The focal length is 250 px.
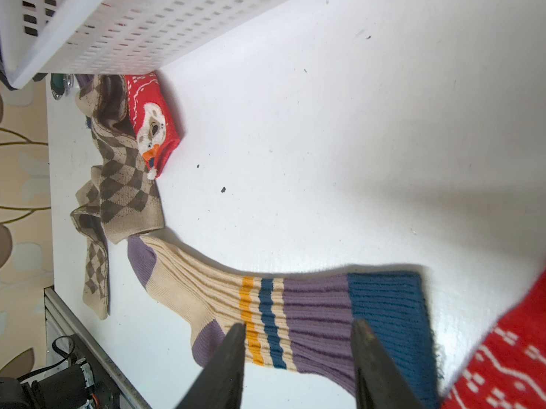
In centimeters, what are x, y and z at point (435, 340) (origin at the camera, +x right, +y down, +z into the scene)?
(8.7, 6.7, 12.9)

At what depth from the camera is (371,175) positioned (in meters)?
0.142

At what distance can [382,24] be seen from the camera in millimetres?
132

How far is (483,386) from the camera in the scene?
111mm

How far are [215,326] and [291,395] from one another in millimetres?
84

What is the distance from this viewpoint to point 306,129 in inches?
6.49

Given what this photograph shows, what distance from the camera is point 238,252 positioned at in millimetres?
213

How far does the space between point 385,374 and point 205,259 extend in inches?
7.73

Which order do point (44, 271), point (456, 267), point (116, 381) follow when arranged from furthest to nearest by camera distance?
point (44, 271)
point (116, 381)
point (456, 267)

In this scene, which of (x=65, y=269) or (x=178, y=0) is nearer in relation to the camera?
(x=178, y=0)

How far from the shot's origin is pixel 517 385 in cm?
10.3

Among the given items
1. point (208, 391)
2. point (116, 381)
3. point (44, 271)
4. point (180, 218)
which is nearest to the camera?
point (208, 391)

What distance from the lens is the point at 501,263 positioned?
10.9 cm

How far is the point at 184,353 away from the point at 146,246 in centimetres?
11.7

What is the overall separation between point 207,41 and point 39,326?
823 millimetres

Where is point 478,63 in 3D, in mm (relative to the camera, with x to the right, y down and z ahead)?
(96, -61, 108)

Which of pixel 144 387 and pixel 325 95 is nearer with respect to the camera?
pixel 325 95

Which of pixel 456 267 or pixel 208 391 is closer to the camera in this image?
pixel 208 391

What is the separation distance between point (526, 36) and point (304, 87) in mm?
109

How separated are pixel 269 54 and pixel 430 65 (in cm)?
10.6

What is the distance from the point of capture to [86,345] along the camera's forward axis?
0.486 m

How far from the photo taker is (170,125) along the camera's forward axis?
242 millimetres

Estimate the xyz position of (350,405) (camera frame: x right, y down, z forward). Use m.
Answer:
(0.052, 0.124, 0.164)
